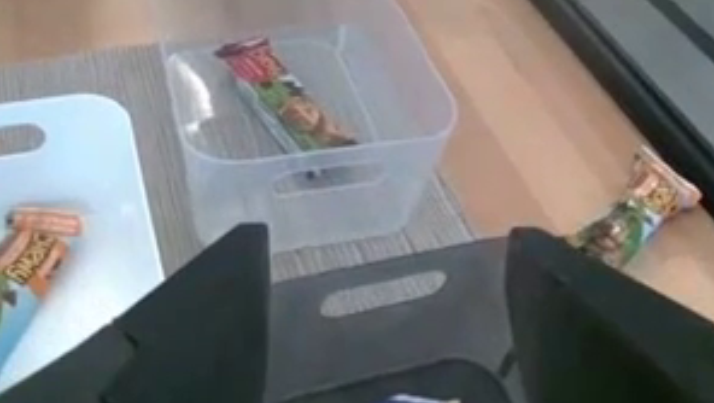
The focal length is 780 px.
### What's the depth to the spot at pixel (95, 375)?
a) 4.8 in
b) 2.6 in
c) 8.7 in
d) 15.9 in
b)

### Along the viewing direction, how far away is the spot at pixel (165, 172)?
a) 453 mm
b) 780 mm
a)

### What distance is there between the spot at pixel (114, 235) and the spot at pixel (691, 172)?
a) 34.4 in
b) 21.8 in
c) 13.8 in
c)

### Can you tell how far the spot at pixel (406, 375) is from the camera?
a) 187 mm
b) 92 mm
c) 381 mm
c)

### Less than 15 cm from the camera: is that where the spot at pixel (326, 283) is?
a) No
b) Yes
a)

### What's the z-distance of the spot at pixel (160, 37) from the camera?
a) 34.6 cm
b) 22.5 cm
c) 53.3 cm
c)

